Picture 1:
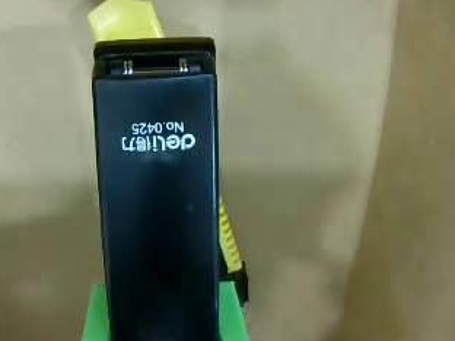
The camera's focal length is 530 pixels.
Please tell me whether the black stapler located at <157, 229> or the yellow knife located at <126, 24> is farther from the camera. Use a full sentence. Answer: From the camera's viewpoint, the farther of the black stapler located at <157, 229> and the yellow knife located at <126, 24> is the yellow knife.
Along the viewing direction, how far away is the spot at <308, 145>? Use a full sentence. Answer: Relative to the camera, the spot at <308, 145> sits at a depth of 21.6 centimeters.
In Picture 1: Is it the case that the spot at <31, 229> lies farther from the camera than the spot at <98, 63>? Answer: yes
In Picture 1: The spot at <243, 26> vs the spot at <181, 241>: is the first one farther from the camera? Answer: yes
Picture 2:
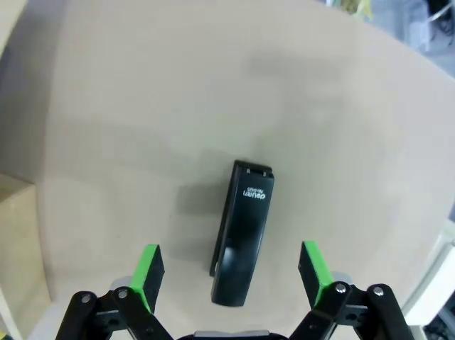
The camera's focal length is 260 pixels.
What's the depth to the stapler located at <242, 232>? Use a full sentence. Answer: The depth of the stapler located at <242, 232> is 18.8 centimeters.
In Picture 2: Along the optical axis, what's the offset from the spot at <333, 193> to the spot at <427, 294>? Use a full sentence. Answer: The distance from the camera to the spot at <427, 294> minus the distance to the spot at <333, 193> comes out to 33.9 centimeters.
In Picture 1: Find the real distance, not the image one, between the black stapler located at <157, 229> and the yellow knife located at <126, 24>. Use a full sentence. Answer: The segment joining the black stapler located at <157, 229> and the yellow knife located at <126, 24> has a length of 8.8 centimeters.
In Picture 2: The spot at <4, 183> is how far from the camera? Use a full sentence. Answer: The picture puts the spot at <4, 183> at a depth of 19.5 centimeters.
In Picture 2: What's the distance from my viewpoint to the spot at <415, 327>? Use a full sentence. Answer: The depth of the spot at <415, 327> is 59.5 centimeters.
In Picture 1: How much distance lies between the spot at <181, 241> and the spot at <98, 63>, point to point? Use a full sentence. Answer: Measured point to point, the spot at <181, 241> and the spot at <98, 63> are 4.2 centimeters apart.
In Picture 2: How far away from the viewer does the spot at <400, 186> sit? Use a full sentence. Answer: The depth of the spot at <400, 186> is 22.7 centimeters.
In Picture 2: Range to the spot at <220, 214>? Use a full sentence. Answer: The depth of the spot at <220, 214> is 23.1 centimeters.
